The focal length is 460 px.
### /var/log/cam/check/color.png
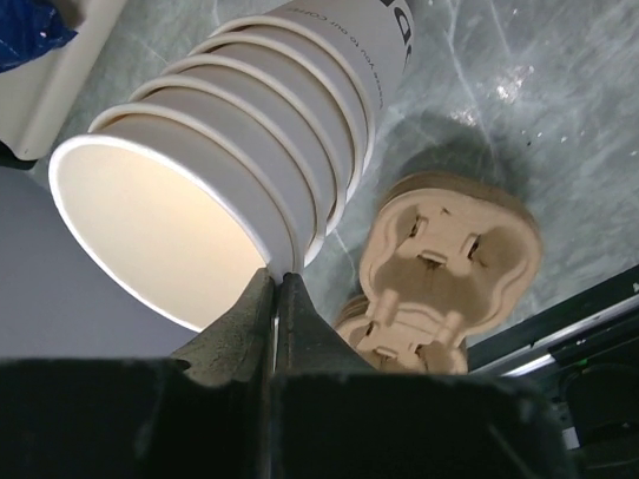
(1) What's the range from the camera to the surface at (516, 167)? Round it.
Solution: It's roughly 0.33 m from the lens.
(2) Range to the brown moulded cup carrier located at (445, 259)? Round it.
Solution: Estimated at 0.35 m.
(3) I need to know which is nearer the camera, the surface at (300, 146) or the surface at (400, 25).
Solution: Pretty sure it's the surface at (300, 146).
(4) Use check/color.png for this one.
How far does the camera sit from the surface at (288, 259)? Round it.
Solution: Its depth is about 0.14 m.
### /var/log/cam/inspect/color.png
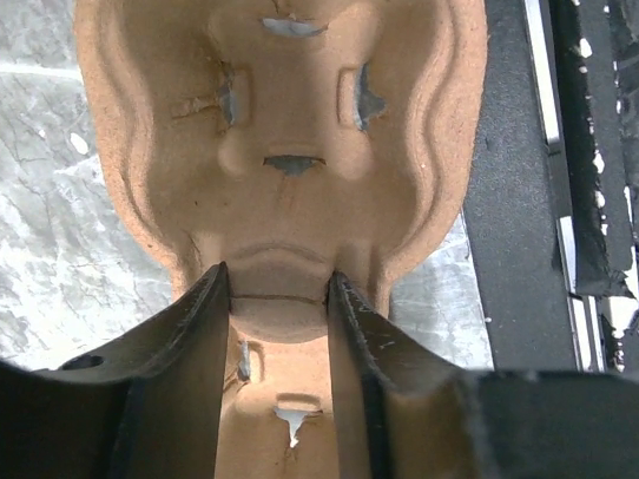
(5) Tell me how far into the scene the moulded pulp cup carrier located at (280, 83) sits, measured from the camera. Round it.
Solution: Estimated at 0.15 m.
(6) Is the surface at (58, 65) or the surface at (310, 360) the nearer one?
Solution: The surface at (58, 65) is closer to the camera.
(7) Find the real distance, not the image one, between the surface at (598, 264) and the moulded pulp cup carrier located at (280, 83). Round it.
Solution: Somewhere around 0.13 m.
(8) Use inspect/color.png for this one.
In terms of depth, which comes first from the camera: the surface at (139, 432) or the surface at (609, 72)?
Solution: the surface at (139, 432)
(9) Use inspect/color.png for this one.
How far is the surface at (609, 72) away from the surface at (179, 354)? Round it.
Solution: Straight line: 0.15 m.
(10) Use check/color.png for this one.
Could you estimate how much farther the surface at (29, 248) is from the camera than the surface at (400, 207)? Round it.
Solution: Close to 0.13 m.
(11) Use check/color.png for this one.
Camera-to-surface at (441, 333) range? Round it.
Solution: The camera is 0.34 m from the surface at (441, 333).
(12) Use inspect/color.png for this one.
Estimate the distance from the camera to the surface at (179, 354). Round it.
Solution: Roughly 0.08 m.
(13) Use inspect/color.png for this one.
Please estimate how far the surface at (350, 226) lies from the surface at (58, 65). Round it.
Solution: Around 0.12 m, point to point.
